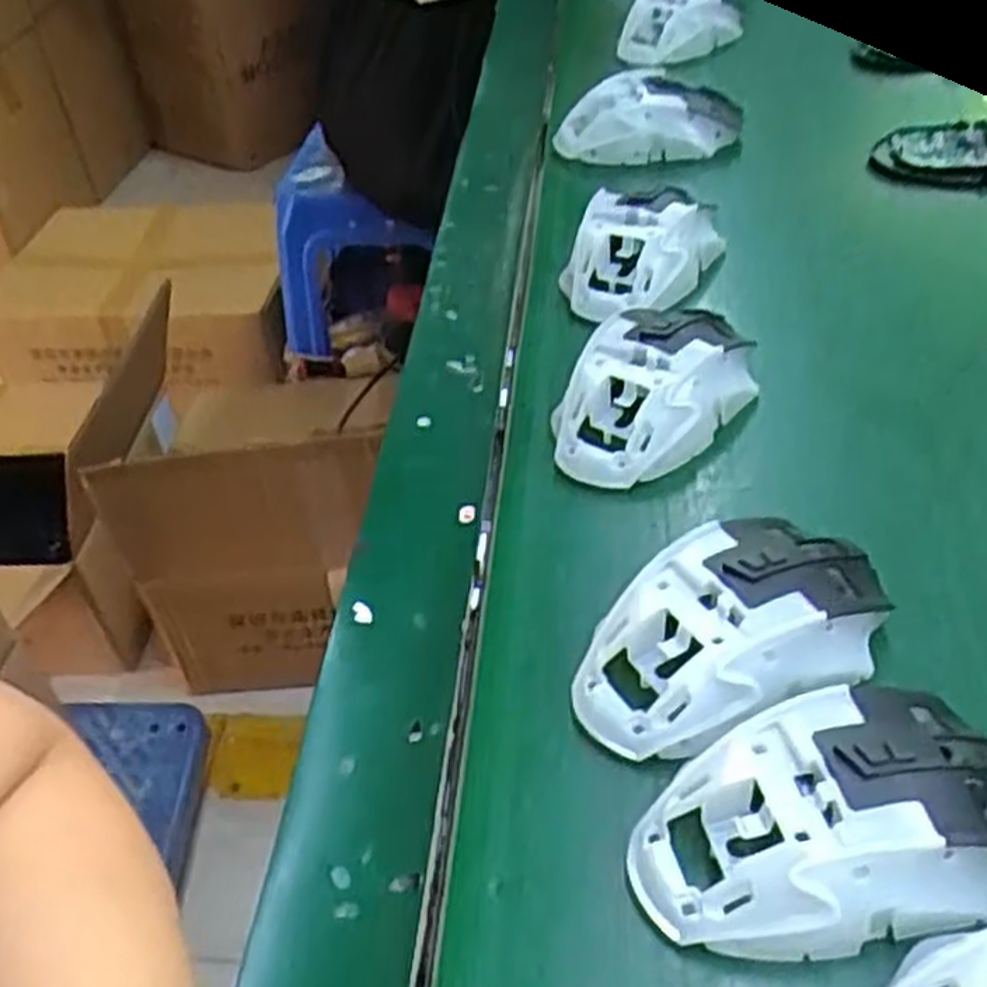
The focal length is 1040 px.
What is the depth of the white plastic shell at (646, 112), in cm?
65.3
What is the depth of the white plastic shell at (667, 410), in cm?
45.5
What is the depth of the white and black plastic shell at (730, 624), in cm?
35.1
